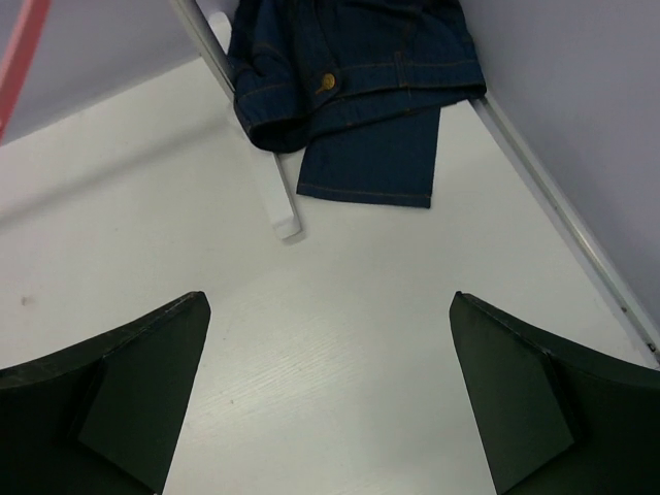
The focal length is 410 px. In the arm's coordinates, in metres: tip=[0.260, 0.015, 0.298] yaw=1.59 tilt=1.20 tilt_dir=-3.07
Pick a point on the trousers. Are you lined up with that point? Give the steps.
Trousers: at (373, 163)
Where the gripper would land if lowered straight down: (370, 359)
Offset right in the picture ≈ 0.013 m
Offset up in the picture ≈ 0.231 m
Picture right, in the arm's axes = (cos(yaw), sin(yaw)) = (cos(1.59), sin(1.59)) = (-0.019, 1.000)
Picture up, in the arm's axes = (-sin(yaw), cos(yaw)) = (-1.000, -0.019)
Move = offset right * picture right + offset up * picture up = 0.013 * (-0.019, 1.000) + 0.231 * (-1.000, -0.019) = (-0.231, 0.009) m
Goal = tip + move = (0.260, 0.015) + (-0.231, 0.009) = (0.029, 0.024) m
Length of the move = sqrt((-0.231)^2 + 0.009^2) = 0.231 m
Lined up (within 0.02 m)? 0.231 >= 0.02, so no
